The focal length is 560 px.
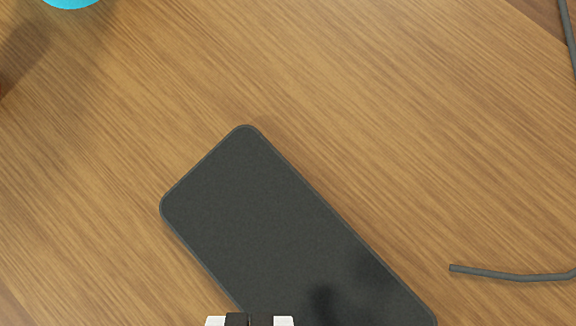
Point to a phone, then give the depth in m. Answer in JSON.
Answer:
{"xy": [294, 257], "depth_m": 0.272}

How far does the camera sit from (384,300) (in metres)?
0.262

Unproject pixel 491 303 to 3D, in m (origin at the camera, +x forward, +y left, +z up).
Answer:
(0.262, -0.095, -0.065)

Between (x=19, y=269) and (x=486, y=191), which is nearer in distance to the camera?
(x=486, y=191)

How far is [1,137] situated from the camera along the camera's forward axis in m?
0.317

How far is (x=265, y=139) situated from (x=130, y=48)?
0.099 metres

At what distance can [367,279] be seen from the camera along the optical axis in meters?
0.265

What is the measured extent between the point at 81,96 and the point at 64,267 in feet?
0.317

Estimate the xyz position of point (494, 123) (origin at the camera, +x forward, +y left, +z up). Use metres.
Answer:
(0.277, -0.101, 0.019)

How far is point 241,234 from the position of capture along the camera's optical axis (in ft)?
0.910

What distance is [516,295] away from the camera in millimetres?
261

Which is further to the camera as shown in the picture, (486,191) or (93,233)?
(93,233)

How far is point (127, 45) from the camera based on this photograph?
1.035 ft

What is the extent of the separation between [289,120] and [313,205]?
0.158ft

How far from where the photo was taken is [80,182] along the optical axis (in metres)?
0.305

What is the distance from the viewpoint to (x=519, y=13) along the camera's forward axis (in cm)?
28.5

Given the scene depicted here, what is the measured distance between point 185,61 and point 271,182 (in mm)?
87
